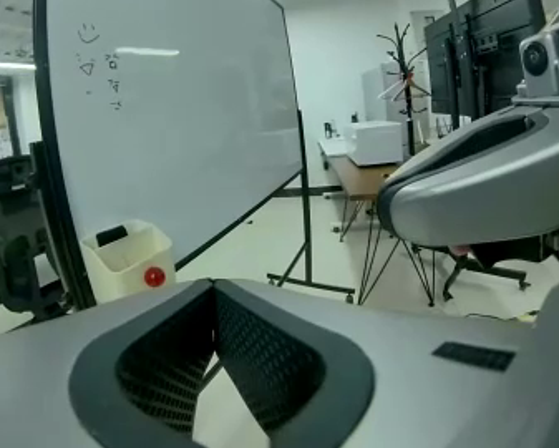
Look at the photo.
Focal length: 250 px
(1) What is the true 3D distance from point (90, 55) to point (345, 75)? Report lengths in mm. No need to be exact. Don't use digits.
Solution: three thousand one hundred fifty-six millimetres
(2) Depth difference? point (135, 213) vs. point (70, 191). Report lengths in mm. No need to be exact. Don't use digits.
Solution: one hundred twenty-two millimetres
(3) Give the depth of point (347, 208) relative to the camera. Report lengths in mm. No need to be exact. Don't use digits.
Solution: two thousand seven hundred seventy-six millimetres
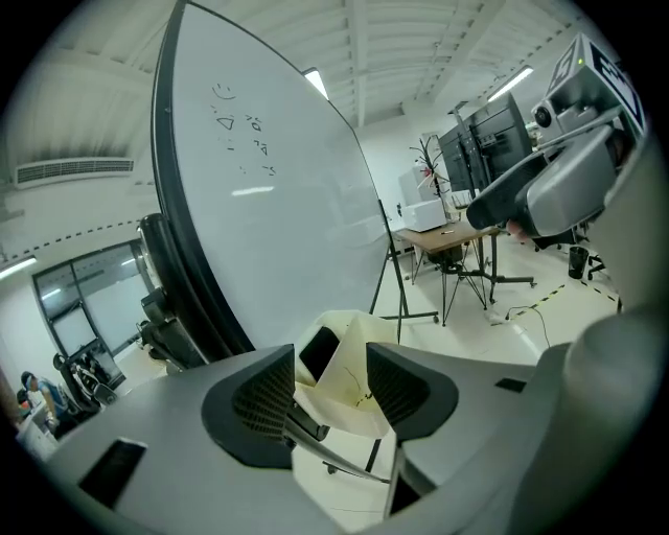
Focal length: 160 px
(4) What is the true 3D distance from point (460, 181) to point (392, 229)? Report lengths in mm. No need to be exact. Don't use digits.
Solution: one thousand fifteen millimetres
(5) Depth difference? point (281, 160) vs. point (218, 173). Report lengths in mm. No need to be exact. Don't use digits.
Solution: eighty-eight millimetres
(6) Give the depth of point (392, 229) relative to the camera. Report lengths in mm. No need to be exact. Don't use digits.
Solution: two thousand five millimetres
